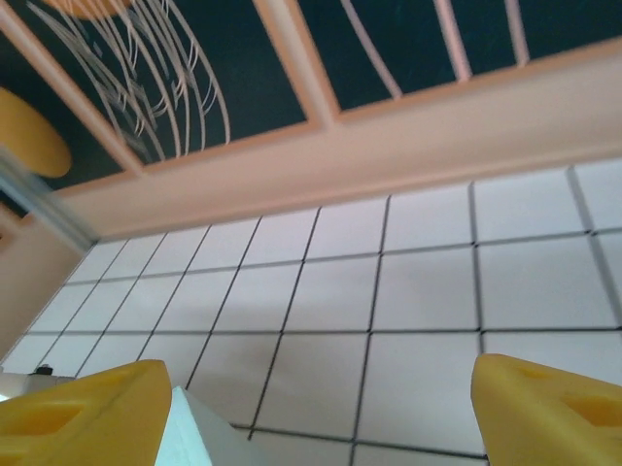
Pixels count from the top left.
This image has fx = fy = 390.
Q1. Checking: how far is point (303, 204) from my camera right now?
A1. 56.7 cm or so.

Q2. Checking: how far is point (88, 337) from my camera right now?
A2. 55.5 cm or so.

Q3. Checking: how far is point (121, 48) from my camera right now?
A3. 47.7 cm or so.

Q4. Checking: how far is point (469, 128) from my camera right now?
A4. 44.1 cm or so.

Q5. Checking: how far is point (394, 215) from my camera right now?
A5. 47.2 cm or so.

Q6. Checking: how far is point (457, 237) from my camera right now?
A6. 40.9 cm or so.

